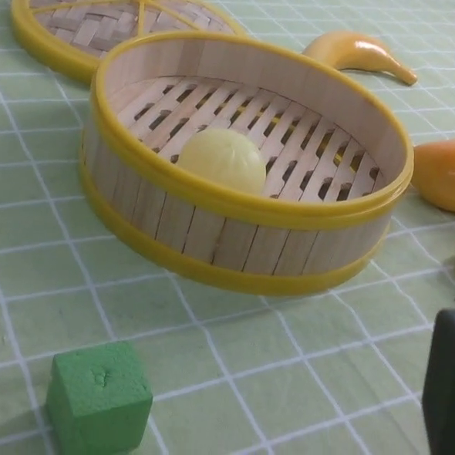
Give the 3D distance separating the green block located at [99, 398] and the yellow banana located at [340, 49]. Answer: 45.0 cm.
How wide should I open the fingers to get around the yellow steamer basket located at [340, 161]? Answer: 19.1 cm.
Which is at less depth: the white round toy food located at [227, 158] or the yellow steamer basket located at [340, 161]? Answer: The white round toy food.
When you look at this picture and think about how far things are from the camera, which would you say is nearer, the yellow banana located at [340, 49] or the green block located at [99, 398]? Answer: The green block.
